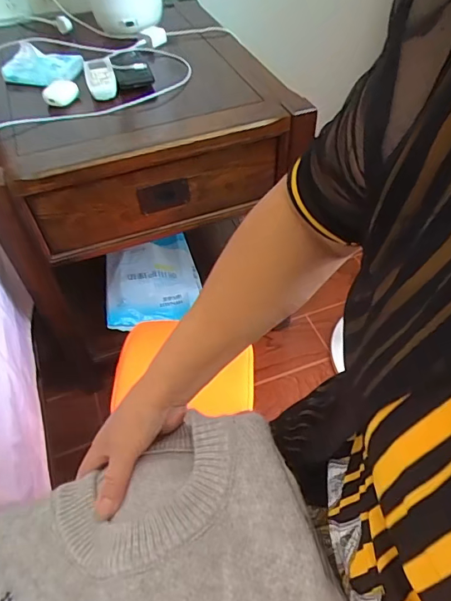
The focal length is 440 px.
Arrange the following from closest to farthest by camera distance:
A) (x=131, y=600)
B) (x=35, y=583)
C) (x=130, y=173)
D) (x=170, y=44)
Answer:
1. (x=131, y=600)
2. (x=35, y=583)
3. (x=130, y=173)
4. (x=170, y=44)

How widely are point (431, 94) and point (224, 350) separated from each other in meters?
0.256

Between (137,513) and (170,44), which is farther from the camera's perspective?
(170,44)

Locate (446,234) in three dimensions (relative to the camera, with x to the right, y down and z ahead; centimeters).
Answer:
(9.4, -2.8, 18.9)

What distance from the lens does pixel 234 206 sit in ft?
2.776

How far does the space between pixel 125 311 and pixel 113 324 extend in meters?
0.042

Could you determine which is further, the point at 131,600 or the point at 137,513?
the point at 137,513

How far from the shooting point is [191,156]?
72.6 cm

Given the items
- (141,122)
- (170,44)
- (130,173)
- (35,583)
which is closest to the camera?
(35,583)

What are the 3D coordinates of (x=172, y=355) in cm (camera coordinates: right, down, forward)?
(-4.8, 4.9, 39.3)

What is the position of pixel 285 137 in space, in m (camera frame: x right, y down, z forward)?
(0.099, -0.270, 0.738)

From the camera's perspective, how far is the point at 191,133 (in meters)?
0.713

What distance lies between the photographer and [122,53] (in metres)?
0.917

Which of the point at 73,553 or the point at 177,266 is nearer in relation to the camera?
the point at 73,553

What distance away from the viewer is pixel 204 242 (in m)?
1.253

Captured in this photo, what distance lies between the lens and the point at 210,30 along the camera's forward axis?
3.175 feet

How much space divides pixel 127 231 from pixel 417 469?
0.690m

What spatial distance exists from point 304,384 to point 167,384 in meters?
0.758

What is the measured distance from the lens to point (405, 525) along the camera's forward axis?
20.6 centimetres

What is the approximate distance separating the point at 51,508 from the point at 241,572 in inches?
7.10

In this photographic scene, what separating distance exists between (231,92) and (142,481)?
737 millimetres

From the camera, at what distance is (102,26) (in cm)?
106.4

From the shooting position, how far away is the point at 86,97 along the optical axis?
812 mm
